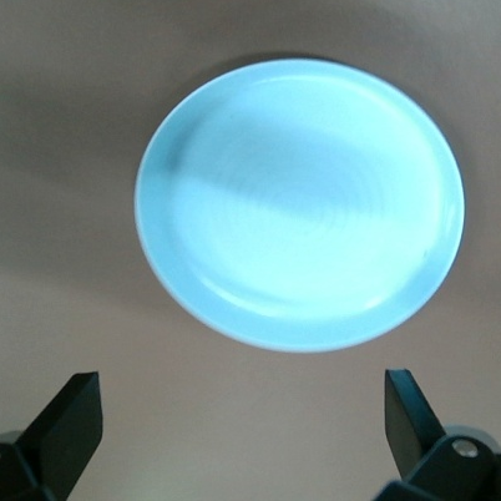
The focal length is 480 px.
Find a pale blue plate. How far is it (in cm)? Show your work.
Location: (300, 188)
Edges: (136, 205), (462, 205)
Size in pixels = 462 - 136 = 326 px
Physical size ~ 18.9 cm
Depth = focal length * physical size / size in pixels = 480 * 18.9 / 326 = 27.8 cm
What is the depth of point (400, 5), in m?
0.235
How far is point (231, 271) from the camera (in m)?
0.312
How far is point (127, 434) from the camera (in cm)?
39.6
